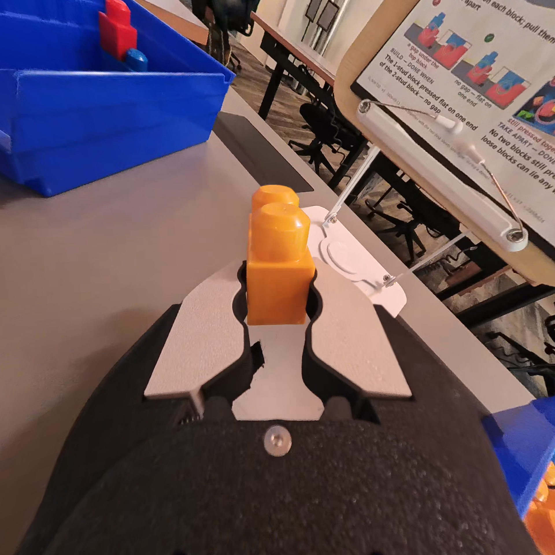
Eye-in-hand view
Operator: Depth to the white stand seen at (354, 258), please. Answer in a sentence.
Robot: I'd estimate 36.6cm.
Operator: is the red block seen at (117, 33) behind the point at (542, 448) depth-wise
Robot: Yes.
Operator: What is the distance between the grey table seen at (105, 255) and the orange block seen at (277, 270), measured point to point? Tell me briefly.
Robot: Estimated: 18.0cm.
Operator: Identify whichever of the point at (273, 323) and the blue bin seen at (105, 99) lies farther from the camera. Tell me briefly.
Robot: The blue bin seen at (105, 99).
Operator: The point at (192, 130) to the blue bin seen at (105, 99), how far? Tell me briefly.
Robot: Somewhere around 15.7cm.
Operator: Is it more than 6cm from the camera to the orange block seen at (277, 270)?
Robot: Yes.
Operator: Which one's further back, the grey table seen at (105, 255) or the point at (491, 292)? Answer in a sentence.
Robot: The more distant is the point at (491, 292).
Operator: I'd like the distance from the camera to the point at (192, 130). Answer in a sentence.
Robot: That's 33.7cm.
